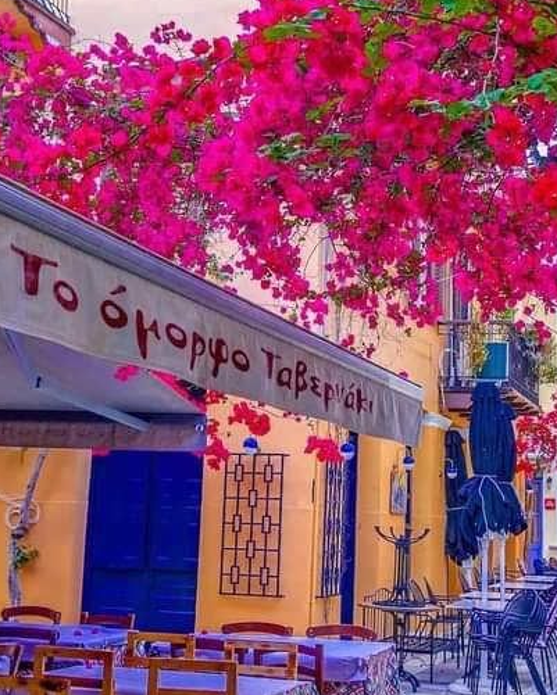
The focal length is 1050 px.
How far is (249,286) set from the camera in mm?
11410

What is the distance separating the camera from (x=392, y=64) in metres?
4.48

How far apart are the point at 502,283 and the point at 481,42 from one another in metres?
2.71

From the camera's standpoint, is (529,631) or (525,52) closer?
(525,52)

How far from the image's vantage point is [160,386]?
6.37 meters

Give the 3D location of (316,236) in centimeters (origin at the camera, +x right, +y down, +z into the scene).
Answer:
(40, -119, 1120)

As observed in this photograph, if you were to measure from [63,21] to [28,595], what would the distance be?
634 cm

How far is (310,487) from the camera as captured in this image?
10.6 meters

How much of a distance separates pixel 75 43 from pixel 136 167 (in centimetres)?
621

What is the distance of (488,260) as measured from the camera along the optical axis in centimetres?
644

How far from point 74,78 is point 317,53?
3.43 meters

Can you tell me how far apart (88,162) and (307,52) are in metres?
2.25

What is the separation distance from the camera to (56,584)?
11.0m

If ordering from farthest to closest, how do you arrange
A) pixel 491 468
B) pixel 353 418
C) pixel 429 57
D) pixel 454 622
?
pixel 454 622 → pixel 491 468 → pixel 353 418 → pixel 429 57

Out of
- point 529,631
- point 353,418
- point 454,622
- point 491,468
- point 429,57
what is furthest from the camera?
point 454,622

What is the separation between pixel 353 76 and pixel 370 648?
12.4 ft

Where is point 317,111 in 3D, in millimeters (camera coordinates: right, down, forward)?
(187, -1128, 5009)

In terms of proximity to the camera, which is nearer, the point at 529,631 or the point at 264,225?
the point at 264,225

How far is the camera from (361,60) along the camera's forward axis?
4.54 metres

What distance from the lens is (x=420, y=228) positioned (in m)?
7.47

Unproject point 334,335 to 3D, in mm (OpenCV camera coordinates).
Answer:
(612, -137, 11501)

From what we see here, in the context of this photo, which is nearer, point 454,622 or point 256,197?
point 256,197

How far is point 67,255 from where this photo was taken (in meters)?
3.27
